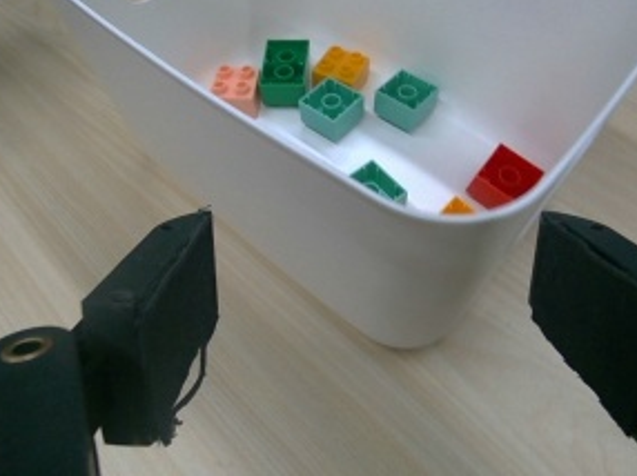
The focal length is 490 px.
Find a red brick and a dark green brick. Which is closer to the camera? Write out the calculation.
Red brick: pixel (504, 176), depth ~ 29.0 cm
Dark green brick: pixel (286, 67), depth ~ 34.1 cm
Compare the depths: 29.0 < 34.1
Closer: red brick
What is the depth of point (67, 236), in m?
0.305
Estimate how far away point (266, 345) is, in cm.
26.2
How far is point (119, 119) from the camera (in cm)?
35.9
